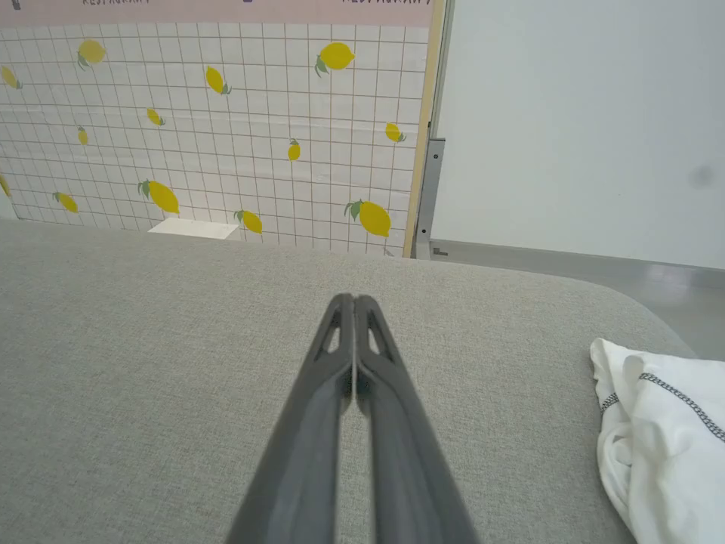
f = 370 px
| depth to point (115, 183) (m) | 0.964 |
| point (86, 233) behind point (85, 267) (depth) (m) | 0.068 |
| farther from lens, point (496, 315) or point (442, 211) | point (442, 211) |
| measured depth of point (322, 176) (m) | 0.868 |
| point (297, 326) depth value (m) | 0.320 |
| point (496, 315) / point (442, 211) distance (m) | 0.725 |
| spatial distance point (297, 326) to point (322, 176) (m) | 0.613 |
